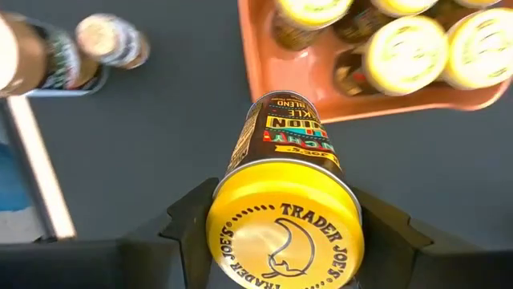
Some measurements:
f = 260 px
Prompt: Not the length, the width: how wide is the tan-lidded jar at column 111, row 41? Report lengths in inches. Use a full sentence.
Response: The breadth of the tan-lidded jar at column 111, row 41 is about 1.6 in.

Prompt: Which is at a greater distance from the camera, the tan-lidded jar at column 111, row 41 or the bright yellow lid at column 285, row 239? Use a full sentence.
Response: Between the tan-lidded jar at column 111, row 41 and the bright yellow lid at column 285, row 239, the object deeper in the scene is the tan-lidded jar.

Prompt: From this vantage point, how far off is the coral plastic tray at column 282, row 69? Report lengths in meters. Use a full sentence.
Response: The camera sees the coral plastic tray at column 282, row 69 at a depth of 0.274 m.

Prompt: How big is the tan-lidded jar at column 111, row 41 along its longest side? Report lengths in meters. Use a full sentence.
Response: The length of the tan-lidded jar at column 111, row 41 is about 0.063 m.

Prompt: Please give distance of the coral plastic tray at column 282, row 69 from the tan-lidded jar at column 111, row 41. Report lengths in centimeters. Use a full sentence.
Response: A string stretched from the coral plastic tray at column 282, row 69 to the tan-lidded jar at column 111, row 41 would measure 16.0 cm.

